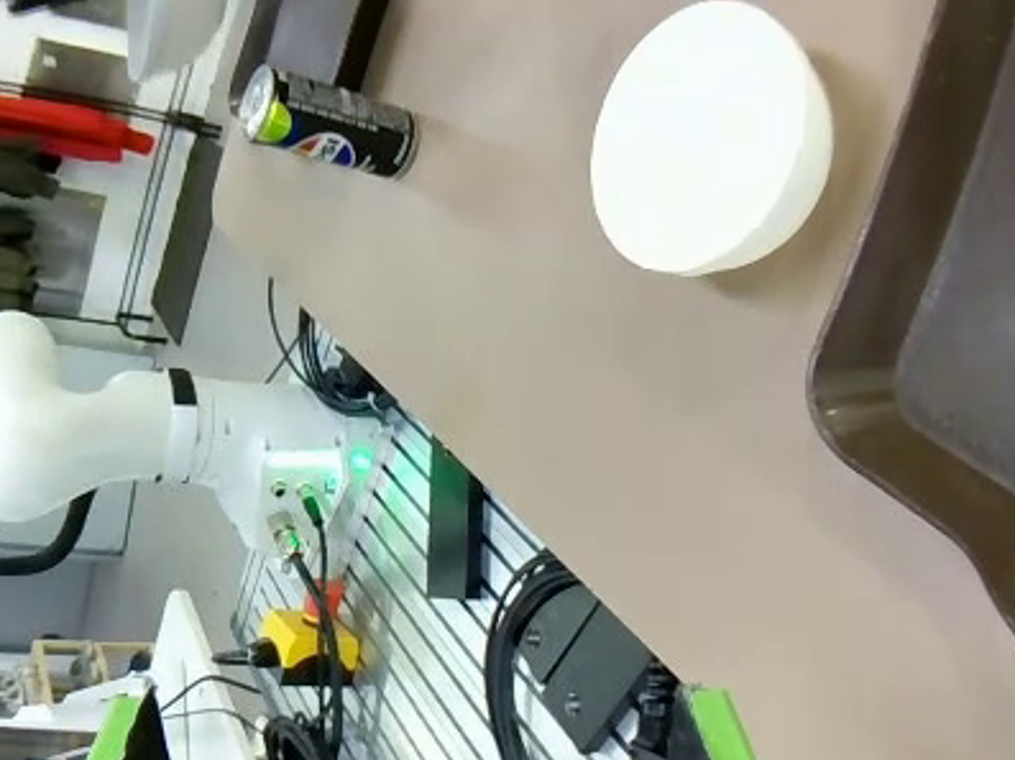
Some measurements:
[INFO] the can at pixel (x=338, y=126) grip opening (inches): 1.9
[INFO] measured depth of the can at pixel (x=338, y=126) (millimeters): 587
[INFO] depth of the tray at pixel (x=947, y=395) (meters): 0.284
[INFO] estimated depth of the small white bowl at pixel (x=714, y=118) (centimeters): 32.6
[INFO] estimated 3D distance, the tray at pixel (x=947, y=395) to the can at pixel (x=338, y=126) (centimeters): 42.9
